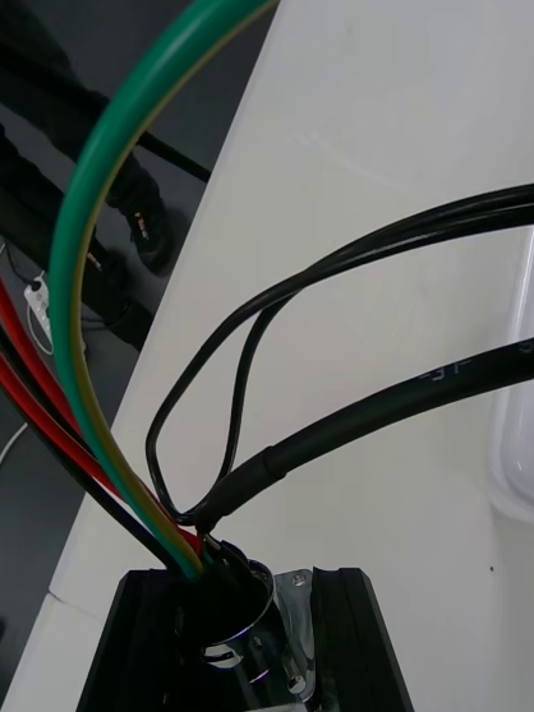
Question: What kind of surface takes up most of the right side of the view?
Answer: It is a plain white tabletop.

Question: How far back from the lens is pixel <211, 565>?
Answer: 9.0 cm

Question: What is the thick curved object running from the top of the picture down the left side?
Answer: It is a green and yellow striped wire.

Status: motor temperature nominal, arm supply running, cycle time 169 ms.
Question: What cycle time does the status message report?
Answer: The reported cycle time is 169 ms.

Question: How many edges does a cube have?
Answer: Twelve edges

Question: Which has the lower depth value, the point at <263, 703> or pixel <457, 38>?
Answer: the point at <263, 703>

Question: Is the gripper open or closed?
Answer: The gripper looks closed around the end of the cable bundle.

